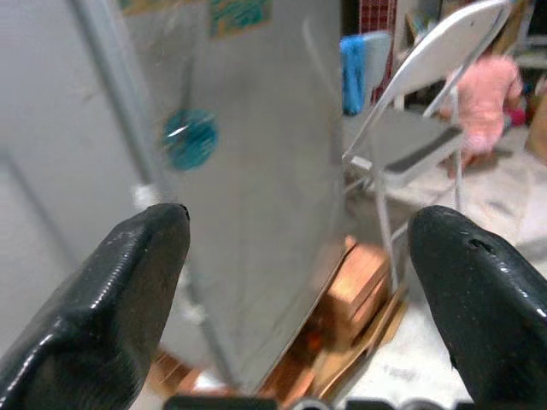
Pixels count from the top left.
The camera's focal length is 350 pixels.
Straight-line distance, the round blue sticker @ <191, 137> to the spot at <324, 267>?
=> Approx. 53.7 cm
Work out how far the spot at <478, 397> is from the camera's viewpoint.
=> Approx. 7.1 cm
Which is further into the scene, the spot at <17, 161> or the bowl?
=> Not in this picture
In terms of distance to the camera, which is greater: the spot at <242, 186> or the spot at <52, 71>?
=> The spot at <242, 186>
